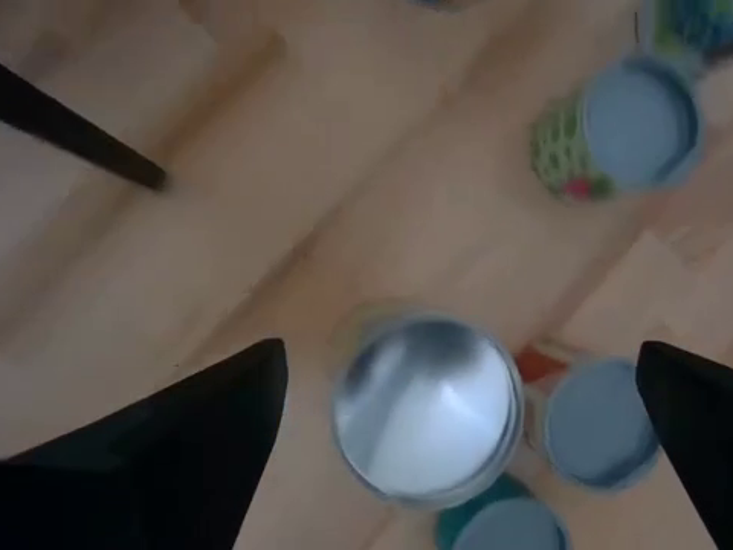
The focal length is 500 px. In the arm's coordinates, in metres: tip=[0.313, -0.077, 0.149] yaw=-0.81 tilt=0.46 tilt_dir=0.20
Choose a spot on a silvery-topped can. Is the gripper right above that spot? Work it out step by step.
Silvery-topped can: at (692, 31)
Where the gripper would land: (409, 342)
Gap right in the picture ≈ 0.163 m
Gap up in the picture ≈ 0.157 m
Picture right, in the arm's axes = (cos(yaw), sin(yaw)) = (cos(-0.81), sin(-0.81)) = (0.689, -0.724)
Picture up, in the arm's axes = (-sin(yaw), cos(yaw)) = (0.724, 0.689)
Move = gap right × picture right + gap up × picture up = 0.163 × (0.689, -0.724) + 0.157 × (0.724, 0.689) = (0.226, -0.010) m
New position = tip + move = (0.313, -0.077) + (0.226, -0.010) = (0.539, -0.087) m
Distance to move = √(0.226² + (-0.010)²) = 0.226 m
Lined up (within 0.02 m)? 0.226 ≥ 0.02, so no
